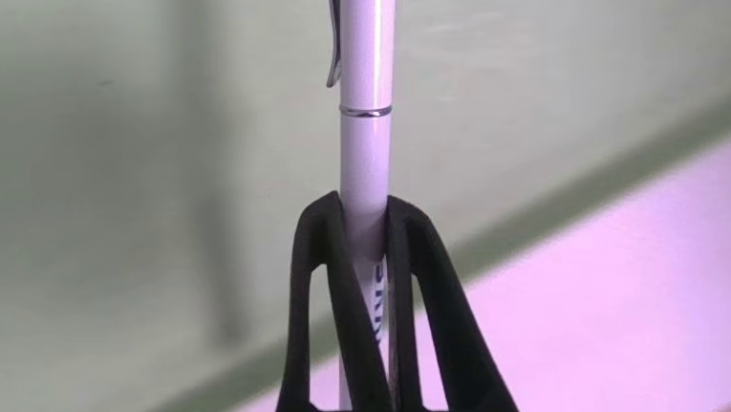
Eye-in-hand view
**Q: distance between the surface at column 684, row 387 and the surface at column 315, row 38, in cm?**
Looks like 20.9 centimetres.

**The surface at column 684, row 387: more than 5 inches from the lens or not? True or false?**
True

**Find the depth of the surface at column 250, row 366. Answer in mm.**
Estimated at 188 millimetres.

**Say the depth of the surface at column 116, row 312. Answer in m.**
Roughly 0.168 metres from the viewpoint.

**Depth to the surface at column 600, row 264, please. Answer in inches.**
It's roughly 8.7 inches from the lens.

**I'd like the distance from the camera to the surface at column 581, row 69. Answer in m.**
About 0.190 metres.

